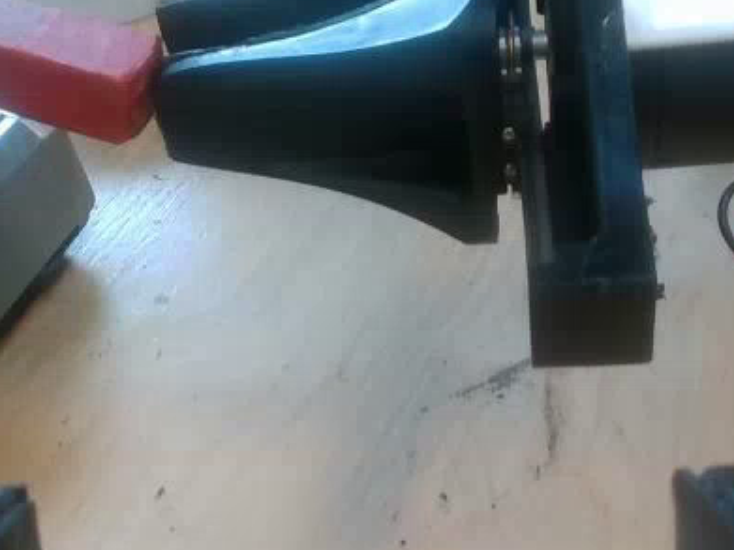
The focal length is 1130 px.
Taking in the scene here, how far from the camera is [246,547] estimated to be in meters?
0.324

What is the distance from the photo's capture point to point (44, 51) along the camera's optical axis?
0.760 ft

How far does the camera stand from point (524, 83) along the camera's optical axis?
0.203 m

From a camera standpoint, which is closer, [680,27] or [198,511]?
[680,27]

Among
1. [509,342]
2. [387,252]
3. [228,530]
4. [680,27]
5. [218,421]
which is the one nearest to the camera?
[680,27]

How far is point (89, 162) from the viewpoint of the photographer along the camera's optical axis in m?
0.454

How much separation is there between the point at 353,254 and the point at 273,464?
0.106 m

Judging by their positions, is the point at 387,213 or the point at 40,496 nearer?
the point at 40,496

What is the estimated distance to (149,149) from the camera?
0.464 metres

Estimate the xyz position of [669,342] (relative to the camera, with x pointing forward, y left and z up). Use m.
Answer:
(0.407, -0.106, -0.024)

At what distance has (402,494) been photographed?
345mm

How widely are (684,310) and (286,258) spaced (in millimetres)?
146

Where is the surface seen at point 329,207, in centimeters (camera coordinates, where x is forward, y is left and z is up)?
(44.7, 1.5, 2.7)

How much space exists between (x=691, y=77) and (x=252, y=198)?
0.264 meters

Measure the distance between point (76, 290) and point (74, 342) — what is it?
1.03 inches

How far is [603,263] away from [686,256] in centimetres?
27.9

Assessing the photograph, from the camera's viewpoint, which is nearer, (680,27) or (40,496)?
(680,27)

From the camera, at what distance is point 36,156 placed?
36.9cm

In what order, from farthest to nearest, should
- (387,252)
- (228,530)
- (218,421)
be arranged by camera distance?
(387,252), (218,421), (228,530)

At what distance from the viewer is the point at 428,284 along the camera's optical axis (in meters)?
0.418

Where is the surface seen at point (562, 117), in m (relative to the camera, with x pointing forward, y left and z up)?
(0.203, -0.034, 0.028)

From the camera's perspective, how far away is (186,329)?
1.276 feet

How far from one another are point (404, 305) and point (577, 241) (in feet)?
0.734
